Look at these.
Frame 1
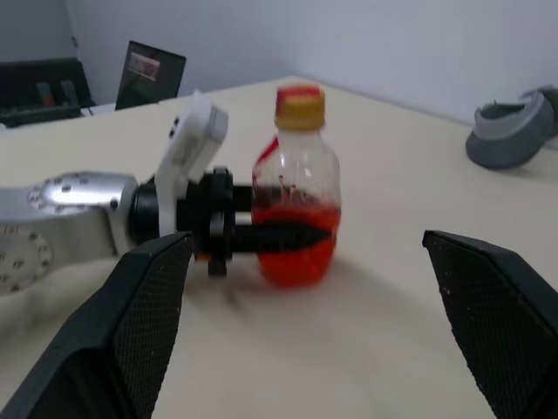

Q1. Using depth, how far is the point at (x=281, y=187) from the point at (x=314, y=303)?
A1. about 96 millimeters

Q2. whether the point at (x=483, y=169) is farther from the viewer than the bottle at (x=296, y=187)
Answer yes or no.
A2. yes

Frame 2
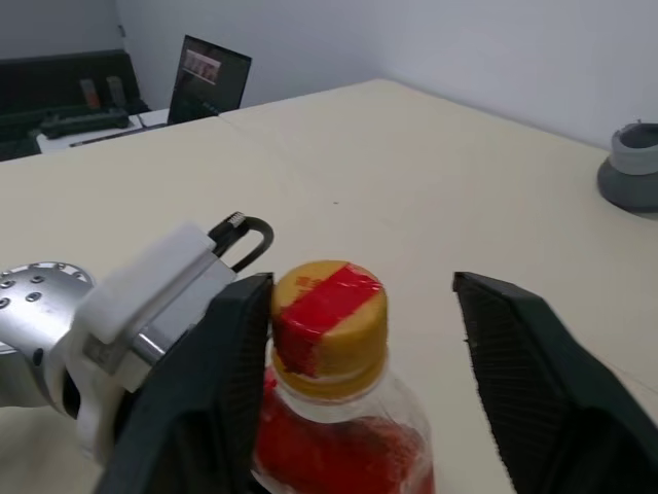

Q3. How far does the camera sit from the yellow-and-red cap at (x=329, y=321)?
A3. about 88 millimeters

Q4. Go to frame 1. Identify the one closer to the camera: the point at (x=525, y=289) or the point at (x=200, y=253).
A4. the point at (x=525, y=289)

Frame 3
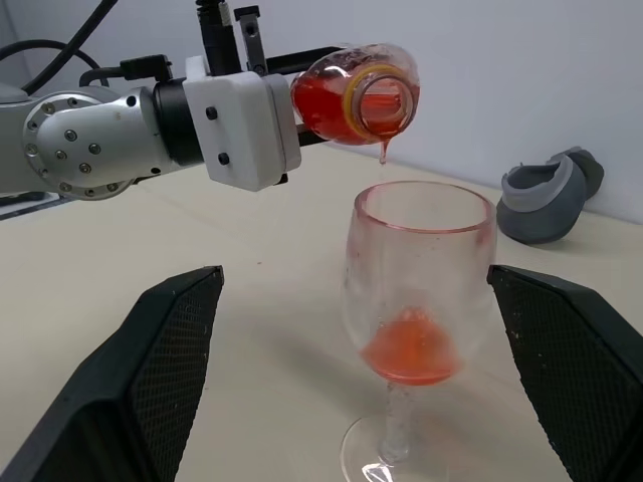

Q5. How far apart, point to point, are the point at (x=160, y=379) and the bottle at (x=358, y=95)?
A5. about 151 millimeters

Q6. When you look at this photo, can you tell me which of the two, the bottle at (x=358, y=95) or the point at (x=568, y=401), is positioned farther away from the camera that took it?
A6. the bottle at (x=358, y=95)

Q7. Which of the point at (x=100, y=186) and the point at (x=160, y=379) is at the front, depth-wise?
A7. the point at (x=160, y=379)

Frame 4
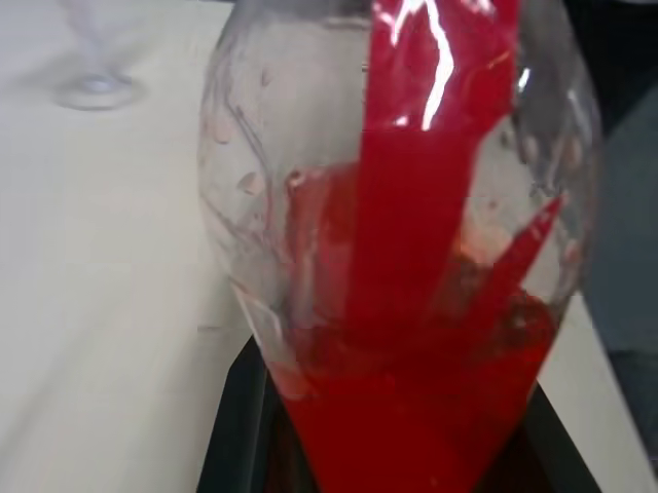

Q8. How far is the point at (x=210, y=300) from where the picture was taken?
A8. about 172 millimeters

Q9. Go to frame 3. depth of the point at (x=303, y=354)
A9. about 322 millimeters

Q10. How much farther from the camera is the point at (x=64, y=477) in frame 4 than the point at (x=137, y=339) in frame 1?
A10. 56 millimeters

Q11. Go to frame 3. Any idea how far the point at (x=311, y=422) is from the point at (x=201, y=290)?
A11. about 214 millimeters

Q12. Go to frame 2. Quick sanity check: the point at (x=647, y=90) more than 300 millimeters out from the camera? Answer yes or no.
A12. yes

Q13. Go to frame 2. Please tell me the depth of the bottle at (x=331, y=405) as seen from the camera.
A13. about 104 millimeters

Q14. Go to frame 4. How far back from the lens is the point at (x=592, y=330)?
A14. about 163 millimeters

